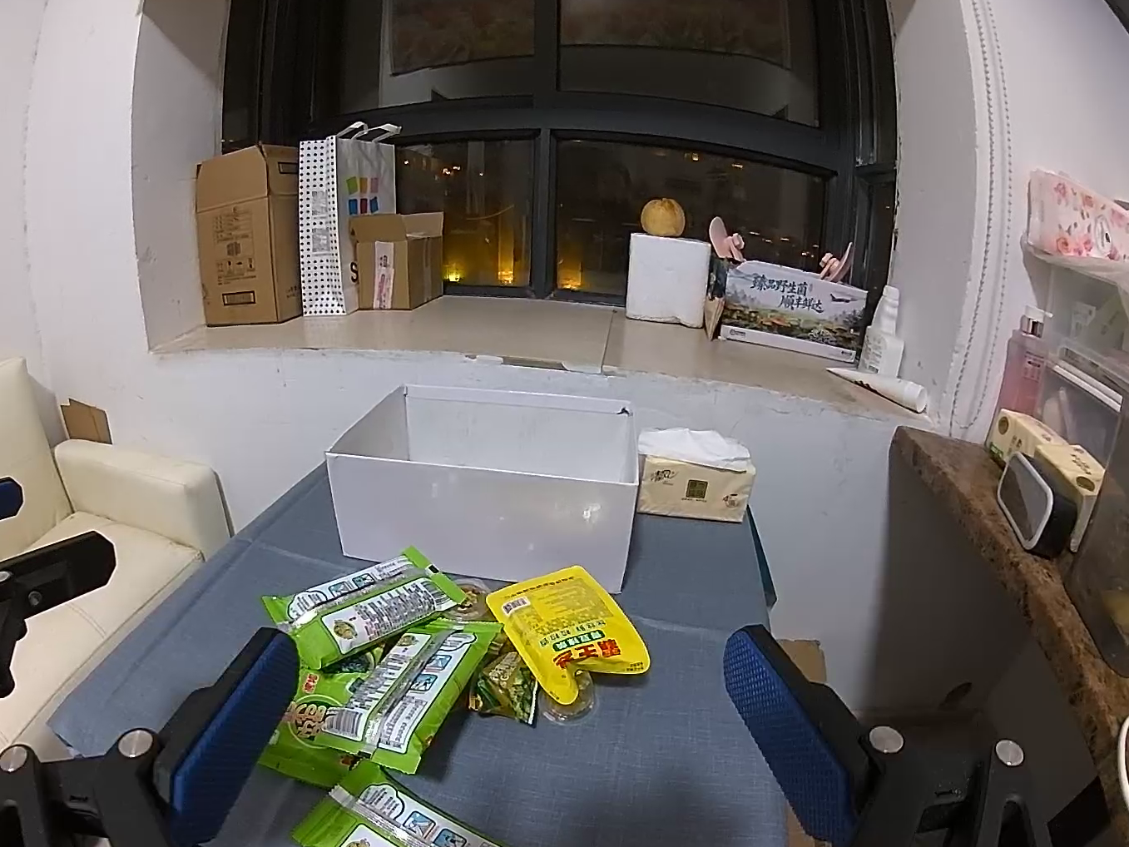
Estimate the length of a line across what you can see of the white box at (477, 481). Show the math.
Real size ≈ 28.0 cm
Edge pixels: (327, 465), (636, 498)
Size in the image = √((636 - 327)² + (498 - 465)²) = 311 px
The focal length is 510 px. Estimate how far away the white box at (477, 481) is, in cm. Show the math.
Distance from the camera = focal length × real size / size in the image = 510 × 28.0 / 311 = 45.9 cm
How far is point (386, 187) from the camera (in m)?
1.07
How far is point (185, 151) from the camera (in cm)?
77.9
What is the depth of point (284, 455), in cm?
88.3
